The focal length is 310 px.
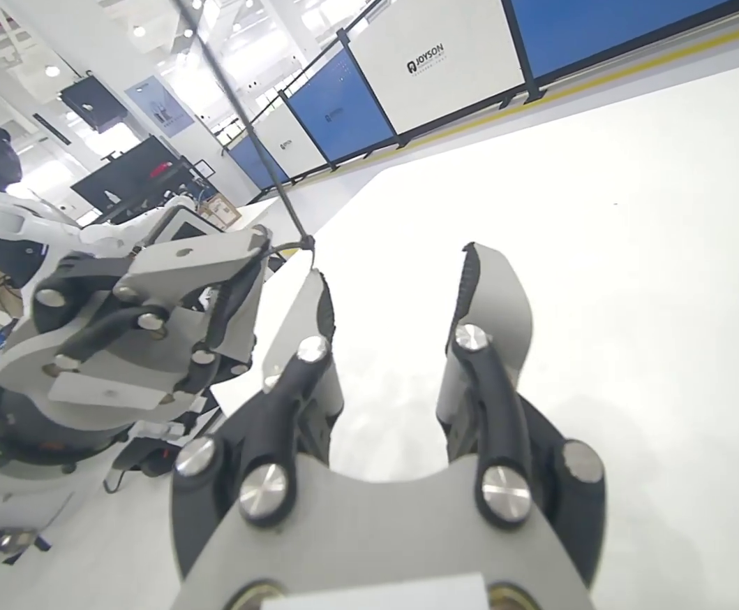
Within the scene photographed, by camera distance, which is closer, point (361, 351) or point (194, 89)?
point (361, 351)

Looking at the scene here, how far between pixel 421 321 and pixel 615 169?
0.839 ft

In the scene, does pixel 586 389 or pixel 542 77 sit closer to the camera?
pixel 586 389

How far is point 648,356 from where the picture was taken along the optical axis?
0.552 feet

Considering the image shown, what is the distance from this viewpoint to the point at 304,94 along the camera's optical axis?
113.69 inches

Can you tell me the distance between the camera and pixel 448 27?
5.834 ft

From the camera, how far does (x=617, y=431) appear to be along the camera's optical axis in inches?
6.28

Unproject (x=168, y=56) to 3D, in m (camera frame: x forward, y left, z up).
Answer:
(4.058, 2.547, 3.222)

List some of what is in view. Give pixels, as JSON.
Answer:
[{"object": "zip tie", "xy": [225, 82]}]

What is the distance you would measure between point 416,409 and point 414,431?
0.017 m

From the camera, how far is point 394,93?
7.703 feet

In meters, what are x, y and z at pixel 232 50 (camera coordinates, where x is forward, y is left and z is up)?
(4.355, 1.929, 3.641)

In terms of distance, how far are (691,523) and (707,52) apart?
2.124 meters

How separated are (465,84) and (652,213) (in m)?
2.383

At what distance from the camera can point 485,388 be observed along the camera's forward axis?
7.1cm

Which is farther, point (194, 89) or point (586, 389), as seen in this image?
point (194, 89)

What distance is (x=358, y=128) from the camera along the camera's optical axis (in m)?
2.877

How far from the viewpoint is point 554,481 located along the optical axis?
6.2cm
